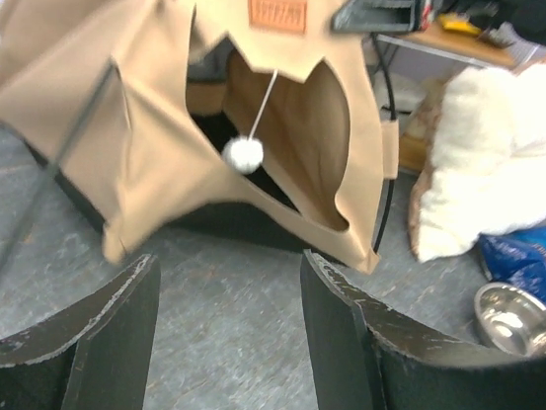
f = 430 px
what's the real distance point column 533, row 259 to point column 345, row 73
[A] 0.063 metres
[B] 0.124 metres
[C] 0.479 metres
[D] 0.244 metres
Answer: C
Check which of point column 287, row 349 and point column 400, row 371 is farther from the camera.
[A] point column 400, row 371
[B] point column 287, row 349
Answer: B
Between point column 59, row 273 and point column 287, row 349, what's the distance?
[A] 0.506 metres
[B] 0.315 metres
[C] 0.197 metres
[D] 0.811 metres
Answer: B
